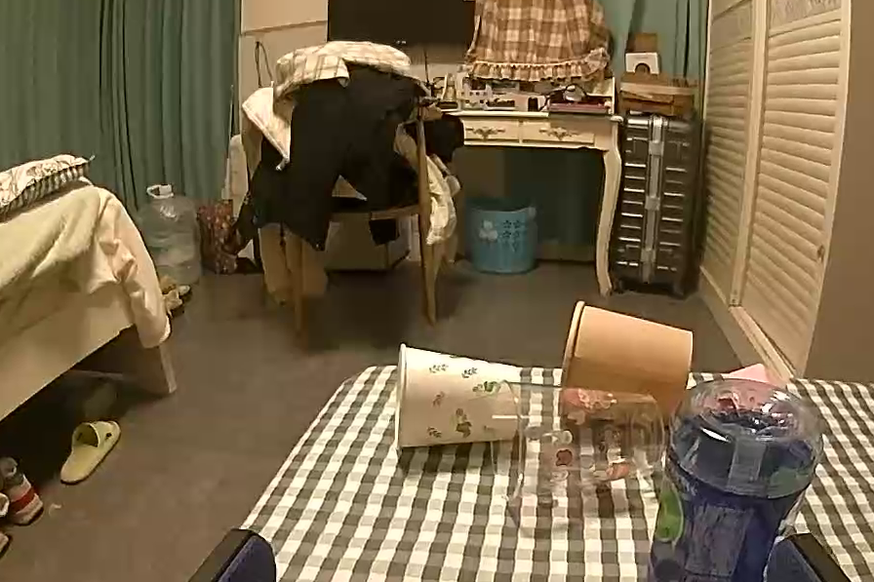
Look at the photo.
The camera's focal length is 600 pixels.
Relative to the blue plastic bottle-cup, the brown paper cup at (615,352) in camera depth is farther.
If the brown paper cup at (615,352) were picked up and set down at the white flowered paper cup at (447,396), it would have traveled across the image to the left.
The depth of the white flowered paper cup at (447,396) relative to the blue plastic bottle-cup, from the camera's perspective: farther.
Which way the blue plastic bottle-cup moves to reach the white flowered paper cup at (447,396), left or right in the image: left.
